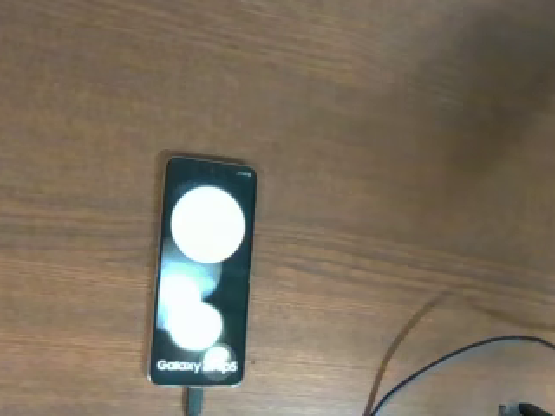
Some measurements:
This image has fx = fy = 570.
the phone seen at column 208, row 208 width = 6.9 centimetres
